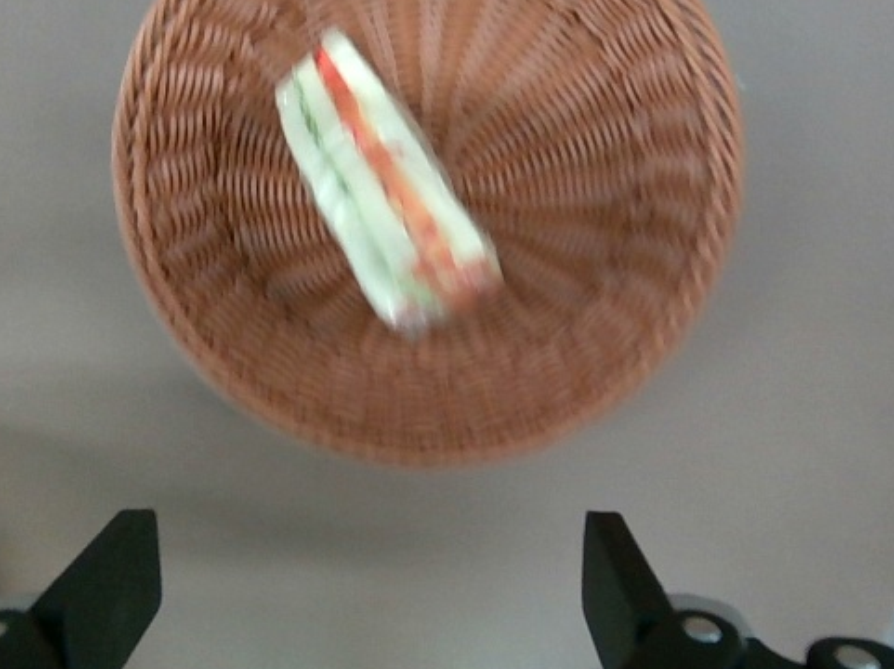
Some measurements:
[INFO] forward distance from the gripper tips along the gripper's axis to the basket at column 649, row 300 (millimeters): 212
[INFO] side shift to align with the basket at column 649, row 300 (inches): right by 5.0
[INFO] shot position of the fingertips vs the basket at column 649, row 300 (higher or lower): lower
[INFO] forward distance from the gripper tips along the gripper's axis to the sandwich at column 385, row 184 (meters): 0.145
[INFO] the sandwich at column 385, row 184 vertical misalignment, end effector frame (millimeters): up by 72
